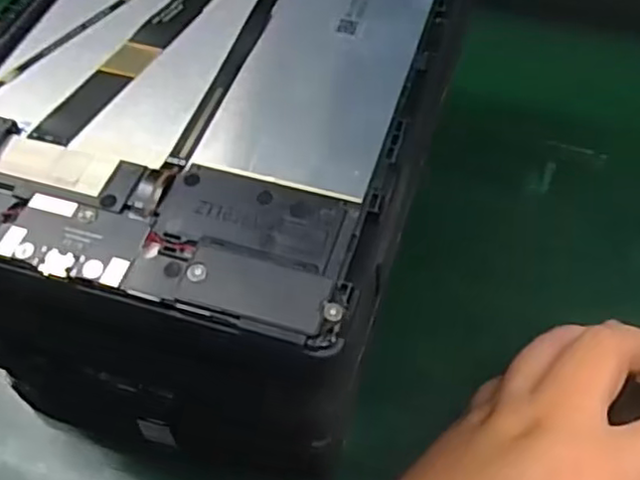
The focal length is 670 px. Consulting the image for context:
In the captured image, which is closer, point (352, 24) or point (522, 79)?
point (352, 24)

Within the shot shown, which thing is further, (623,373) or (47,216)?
(623,373)

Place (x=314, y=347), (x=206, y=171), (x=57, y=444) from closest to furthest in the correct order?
1. (x=314, y=347)
2. (x=206, y=171)
3. (x=57, y=444)

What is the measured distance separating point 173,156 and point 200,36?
0.054m

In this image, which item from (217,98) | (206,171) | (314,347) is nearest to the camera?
(314,347)

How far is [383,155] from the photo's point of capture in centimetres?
18.9

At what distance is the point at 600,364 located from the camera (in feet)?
0.746

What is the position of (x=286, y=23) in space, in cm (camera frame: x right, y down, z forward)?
(-1.1, -7.5, 22.8)

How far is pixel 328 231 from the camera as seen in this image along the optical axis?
17.4 cm

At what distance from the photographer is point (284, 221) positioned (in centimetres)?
17.5

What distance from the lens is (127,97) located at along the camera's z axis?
0.678ft

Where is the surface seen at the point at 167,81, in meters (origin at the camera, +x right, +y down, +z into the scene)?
(-0.048, -0.050, 0.211)

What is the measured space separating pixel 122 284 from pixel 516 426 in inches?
5.44

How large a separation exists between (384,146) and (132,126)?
75mm

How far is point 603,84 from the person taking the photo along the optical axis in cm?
38.1

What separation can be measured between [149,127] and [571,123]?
26.7 centimetres

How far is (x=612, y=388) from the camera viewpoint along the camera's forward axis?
8.94 inches

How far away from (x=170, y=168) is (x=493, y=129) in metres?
0.234

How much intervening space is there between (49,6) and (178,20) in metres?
0.047

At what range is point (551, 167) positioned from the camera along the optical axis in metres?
0.371

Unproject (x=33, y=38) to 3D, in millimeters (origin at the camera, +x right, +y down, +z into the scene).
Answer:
(-98, -69, 227)

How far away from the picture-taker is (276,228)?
0.572ft

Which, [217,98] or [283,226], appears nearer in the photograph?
[283,226]
